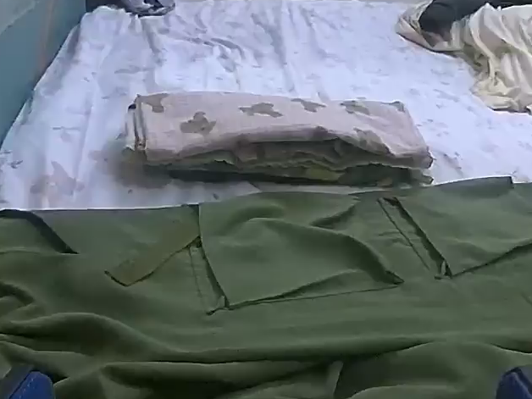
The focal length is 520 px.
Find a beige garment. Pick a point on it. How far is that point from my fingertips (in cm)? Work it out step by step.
Where the fingertips would meet: at (271, 356), depth ≈ 13.1 cm
Beige garment: at (187, 132), depth ≈ 55.5 cm
Ahead = object depth - fingertip depth = 55.5 - 13.1 = 42.4 cm
Right of the fingertips ≈ -9.2 cm
Down from the fingertips ≈ -13.0 cm
Total distance = √(ahead² + right² + down²) = √(42.4² + (-9.2)² + (-13.0)²) = 45.3 cm
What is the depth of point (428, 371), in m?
0.34
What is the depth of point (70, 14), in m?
1.03
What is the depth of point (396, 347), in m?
0.36
